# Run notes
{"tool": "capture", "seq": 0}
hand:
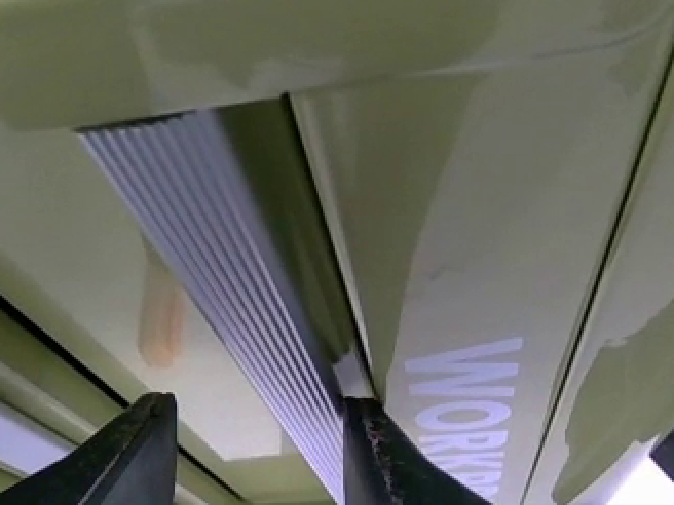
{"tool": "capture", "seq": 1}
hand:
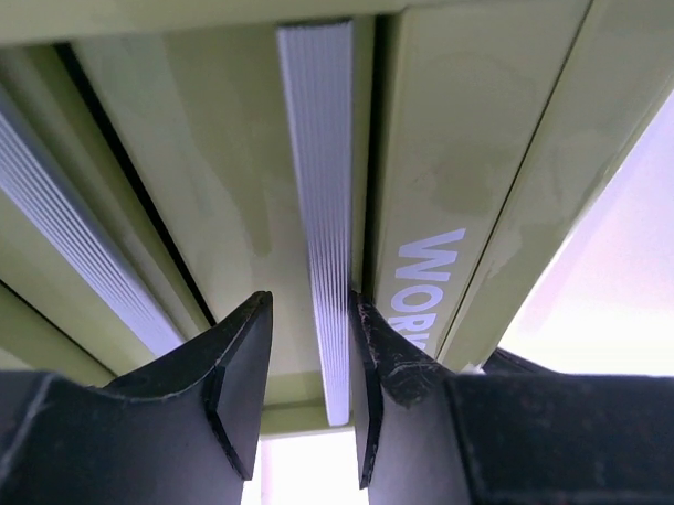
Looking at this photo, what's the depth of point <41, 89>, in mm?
83 mm
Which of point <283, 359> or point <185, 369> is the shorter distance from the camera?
point <185, 369>
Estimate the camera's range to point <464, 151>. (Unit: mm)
98 mm
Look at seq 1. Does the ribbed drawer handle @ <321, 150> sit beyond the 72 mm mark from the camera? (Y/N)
Y
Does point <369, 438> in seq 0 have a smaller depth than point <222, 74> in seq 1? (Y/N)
N
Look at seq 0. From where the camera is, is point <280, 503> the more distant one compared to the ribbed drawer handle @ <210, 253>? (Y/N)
Y
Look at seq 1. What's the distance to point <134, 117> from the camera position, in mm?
91 mm
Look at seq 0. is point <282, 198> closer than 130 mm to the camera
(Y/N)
Y
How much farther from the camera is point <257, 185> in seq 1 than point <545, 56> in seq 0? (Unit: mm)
37 mm
